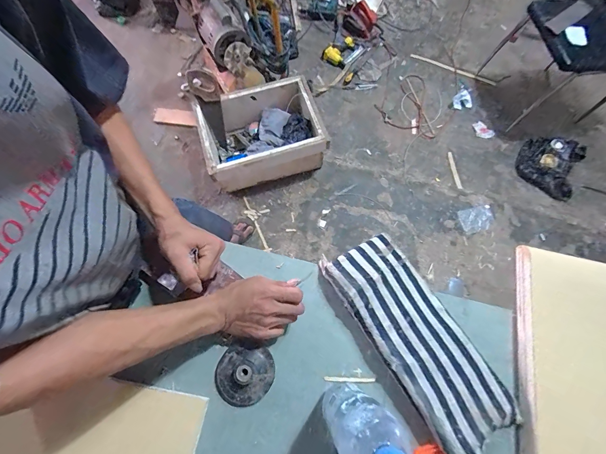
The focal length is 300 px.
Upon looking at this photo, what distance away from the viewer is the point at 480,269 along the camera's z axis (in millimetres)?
1337

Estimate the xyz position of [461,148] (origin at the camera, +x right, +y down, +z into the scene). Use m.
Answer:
(0.834, -0.412, 1.570)

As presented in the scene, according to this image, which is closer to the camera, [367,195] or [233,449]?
[233,449]

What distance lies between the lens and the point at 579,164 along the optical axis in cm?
157.5

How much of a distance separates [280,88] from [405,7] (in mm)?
1218

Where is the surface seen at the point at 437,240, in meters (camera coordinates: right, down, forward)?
(0.627, 0.062, 1.391)

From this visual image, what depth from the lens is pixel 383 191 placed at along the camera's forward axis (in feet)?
4.855

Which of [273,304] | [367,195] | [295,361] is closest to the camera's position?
[273,304]

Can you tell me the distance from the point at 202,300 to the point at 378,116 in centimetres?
153.4

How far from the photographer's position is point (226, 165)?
4.072ft

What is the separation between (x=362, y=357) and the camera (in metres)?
0.463

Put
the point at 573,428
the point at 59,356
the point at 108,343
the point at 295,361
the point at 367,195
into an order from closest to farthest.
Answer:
1. the point at 59,356
2. the point at 108,343
3. the point at 295,361
4. the point at 573,428
5. the point at 367,195

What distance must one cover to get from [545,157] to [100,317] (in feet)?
6.341

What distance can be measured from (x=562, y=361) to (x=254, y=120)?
1.412m

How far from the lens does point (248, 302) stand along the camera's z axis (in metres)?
0.414

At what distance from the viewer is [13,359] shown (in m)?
0.248

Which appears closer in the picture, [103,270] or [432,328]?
[103,270]

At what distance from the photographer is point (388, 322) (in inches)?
17.44

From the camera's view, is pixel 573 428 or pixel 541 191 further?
pixel 541 191

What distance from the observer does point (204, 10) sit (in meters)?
1.174

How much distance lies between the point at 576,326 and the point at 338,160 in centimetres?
116.2

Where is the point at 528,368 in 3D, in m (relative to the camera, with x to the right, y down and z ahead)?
(0.341, 0.214, 0.450)

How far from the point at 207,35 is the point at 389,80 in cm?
101.8
